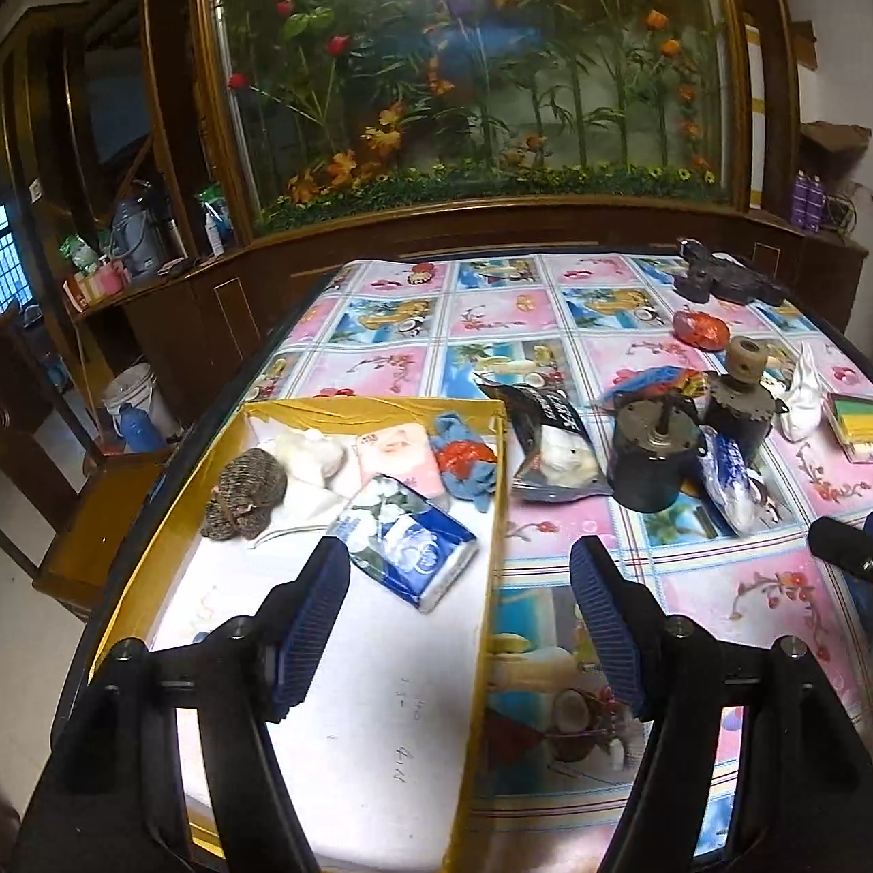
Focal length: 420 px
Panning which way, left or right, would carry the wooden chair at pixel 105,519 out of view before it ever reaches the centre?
Right
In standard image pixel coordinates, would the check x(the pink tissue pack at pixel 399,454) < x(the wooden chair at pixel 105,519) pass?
No
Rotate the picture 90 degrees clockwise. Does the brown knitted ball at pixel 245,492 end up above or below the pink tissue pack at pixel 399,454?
Above
